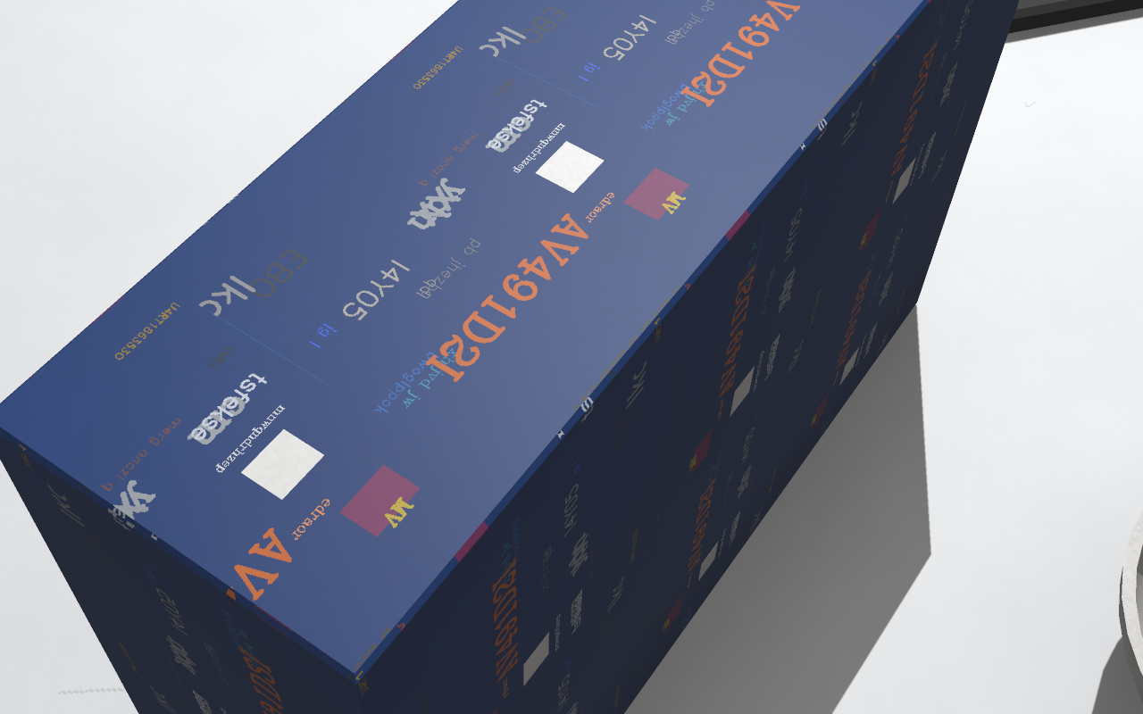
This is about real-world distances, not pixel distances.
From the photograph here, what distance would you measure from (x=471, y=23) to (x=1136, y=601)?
0.203 meters

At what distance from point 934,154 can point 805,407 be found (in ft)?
0.214

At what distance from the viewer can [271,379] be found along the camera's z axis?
207mm

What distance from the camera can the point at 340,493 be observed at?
19.6 centimetres

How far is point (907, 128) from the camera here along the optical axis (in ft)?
0.965

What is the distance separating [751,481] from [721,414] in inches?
2.43

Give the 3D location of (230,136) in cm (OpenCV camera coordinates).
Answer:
(-10.4, -6.7, 44.9)

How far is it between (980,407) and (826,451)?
45mm

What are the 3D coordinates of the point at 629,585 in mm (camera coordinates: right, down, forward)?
(11, 44, 281)

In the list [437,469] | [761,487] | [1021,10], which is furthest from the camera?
[1021,10]

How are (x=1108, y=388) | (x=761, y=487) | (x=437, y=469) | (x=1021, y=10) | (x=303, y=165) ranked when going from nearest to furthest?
(x=437, y=469) < (x=303, y=165) < (x=761, y=487) < (x=1108, y=388) < (x=1021, y=10)

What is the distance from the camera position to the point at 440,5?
486 millimetres

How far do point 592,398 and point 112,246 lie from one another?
25.6cm

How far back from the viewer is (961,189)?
1.451ft

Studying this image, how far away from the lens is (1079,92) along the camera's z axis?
1.536 feet

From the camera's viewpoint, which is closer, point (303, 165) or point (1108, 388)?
point (303, 165)

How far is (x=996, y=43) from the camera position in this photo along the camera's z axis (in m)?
0.329

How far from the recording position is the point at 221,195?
434mm

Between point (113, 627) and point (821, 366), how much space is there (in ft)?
0.555

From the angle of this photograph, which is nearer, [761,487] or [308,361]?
[308,361]

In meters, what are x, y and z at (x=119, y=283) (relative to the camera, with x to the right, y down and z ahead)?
(-0.127, -0.021, 0.414)

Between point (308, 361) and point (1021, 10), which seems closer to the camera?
point (308, 361)

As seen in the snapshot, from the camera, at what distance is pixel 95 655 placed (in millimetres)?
347
